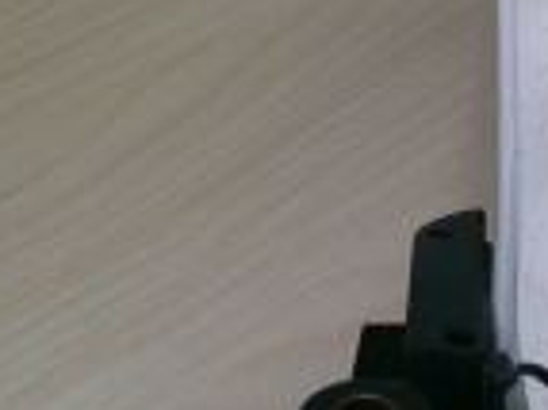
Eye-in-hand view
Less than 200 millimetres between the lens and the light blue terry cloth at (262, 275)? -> Can't see any light blue terry cloth
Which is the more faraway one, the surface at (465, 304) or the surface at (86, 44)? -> The surface at (86, 44)
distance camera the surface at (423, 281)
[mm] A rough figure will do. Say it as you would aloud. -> Ninety-one millimetres
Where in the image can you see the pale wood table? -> (1, 166)
